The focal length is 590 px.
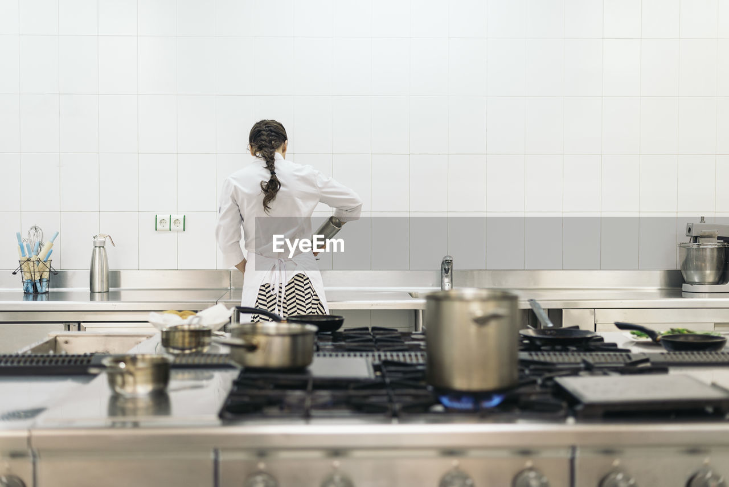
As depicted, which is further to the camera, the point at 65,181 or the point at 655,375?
the point at 65,181

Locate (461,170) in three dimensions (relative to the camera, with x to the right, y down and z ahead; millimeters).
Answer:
(546, -416, 3355)

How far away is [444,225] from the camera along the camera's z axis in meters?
3.36

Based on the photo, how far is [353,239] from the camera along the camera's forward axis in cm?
336

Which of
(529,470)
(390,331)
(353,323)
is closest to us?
(529,470)

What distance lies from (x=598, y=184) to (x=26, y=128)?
10.5ft

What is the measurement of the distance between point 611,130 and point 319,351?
265cm

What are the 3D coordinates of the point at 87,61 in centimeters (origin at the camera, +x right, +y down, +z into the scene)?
(-152, -100, 326)

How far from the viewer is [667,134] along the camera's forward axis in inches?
133

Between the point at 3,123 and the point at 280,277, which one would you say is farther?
the point at 3,123

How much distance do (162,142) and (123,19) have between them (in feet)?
2.32

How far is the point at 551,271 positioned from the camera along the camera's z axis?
11.0 feet

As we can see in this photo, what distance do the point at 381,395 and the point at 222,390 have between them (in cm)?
28

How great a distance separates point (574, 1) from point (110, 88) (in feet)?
8.65

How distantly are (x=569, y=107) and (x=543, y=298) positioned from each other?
3.92ft

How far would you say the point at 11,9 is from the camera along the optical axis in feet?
10.6

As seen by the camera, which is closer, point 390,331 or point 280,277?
point 390,331

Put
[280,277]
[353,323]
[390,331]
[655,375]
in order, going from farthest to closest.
[353,323] > [280,277] > [390,331] > [655,375]

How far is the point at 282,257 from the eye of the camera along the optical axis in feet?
7.98

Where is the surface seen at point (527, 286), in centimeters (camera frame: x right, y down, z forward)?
(92, 24, 335)

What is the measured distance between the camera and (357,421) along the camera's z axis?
2.84 feet

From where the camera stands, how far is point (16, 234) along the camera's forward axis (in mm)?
3232

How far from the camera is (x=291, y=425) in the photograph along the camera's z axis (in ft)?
2.81
